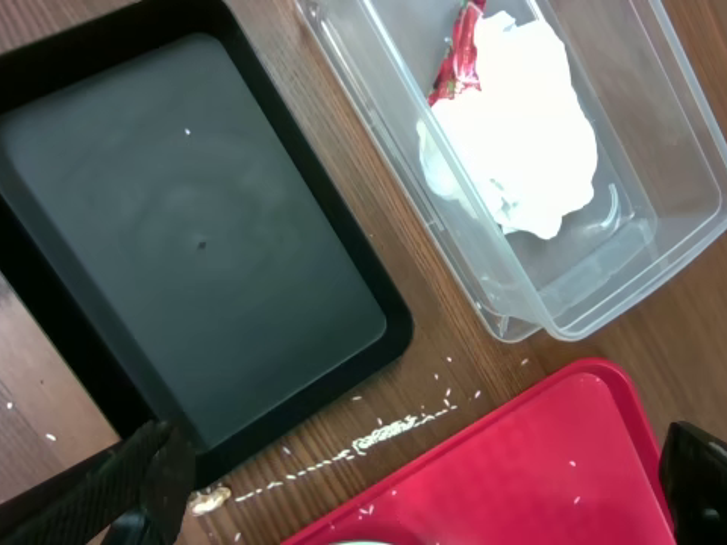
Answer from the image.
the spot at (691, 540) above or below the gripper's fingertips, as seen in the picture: below
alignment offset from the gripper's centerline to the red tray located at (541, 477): right: 0.10 m; down: 0.26 m
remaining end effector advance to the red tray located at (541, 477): 0.22 m
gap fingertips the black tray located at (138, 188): 0.31 m
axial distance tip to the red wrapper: 0.32 m
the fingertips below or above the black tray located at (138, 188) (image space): below
